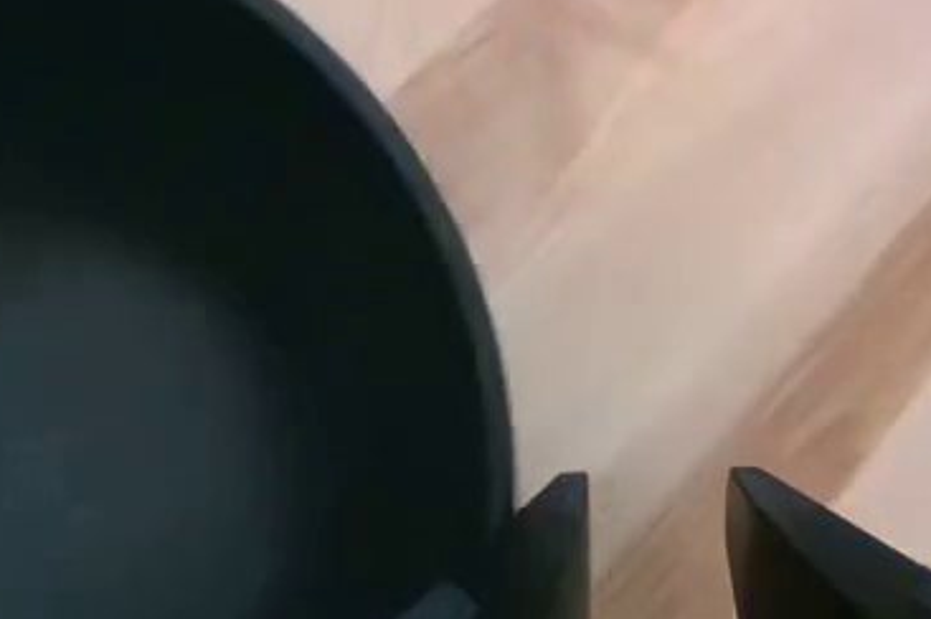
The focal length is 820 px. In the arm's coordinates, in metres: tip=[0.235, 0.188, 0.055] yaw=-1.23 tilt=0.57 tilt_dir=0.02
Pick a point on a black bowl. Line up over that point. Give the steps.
Black bowl: at (92, 356)
Going straight down, the gripper lands at: (568, 513)
Error right in the picture: about -0.093 m
Error up in the picture: about 0.030 m
Picture right, in the arm's axes = (cos(yaw), sin(yaw)) = (cos(-1.23), sin(-1.23)) = (0.334, -0.942)
Picture up, in the arm's axes = (-sin(yaw), cos(yaw)) = (0.942, 0.334)
Move = error right * picture right + error up * picture up = -0.093 * (0.334, -0.942) + 0.030 * (0.942, 0.334) = (-0.003, 0.098) m
New position = tip + move = (0.235, 0.188) + (-0.003, 0.098) = (0.232, 0.286) m
Distance to move = sqrt((-0.003)^2 + 0.098^2) = 0.098 m
Lined up before moving (within 0.02 m)? 0.098 >= 0.02, so no
